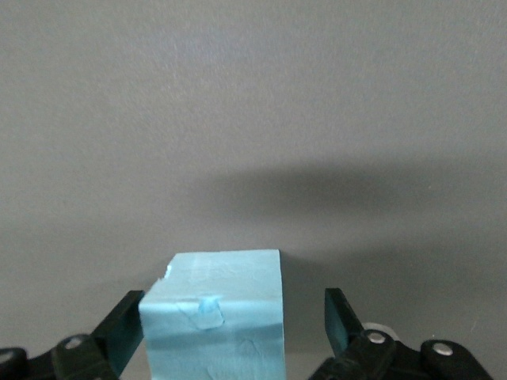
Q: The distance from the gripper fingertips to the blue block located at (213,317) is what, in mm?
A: 42
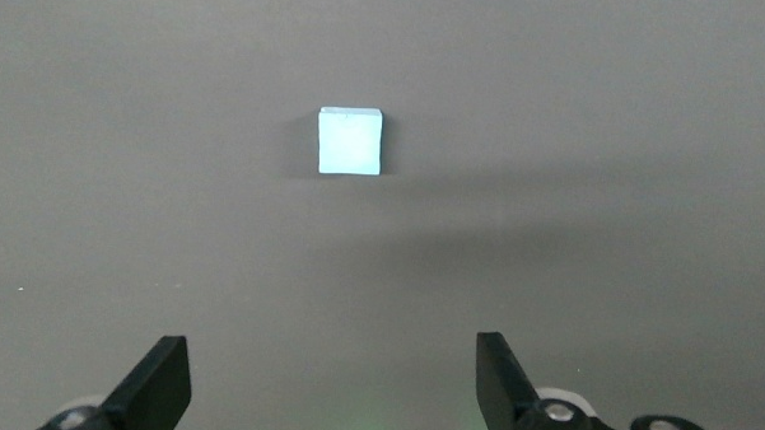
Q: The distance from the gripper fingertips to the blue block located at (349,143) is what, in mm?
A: 336
